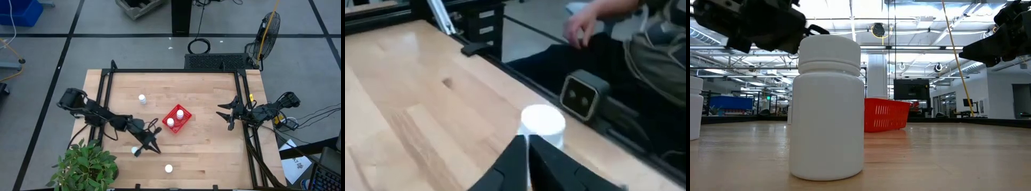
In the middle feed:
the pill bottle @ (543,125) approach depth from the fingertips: 3.2 inches
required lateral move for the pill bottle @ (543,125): right
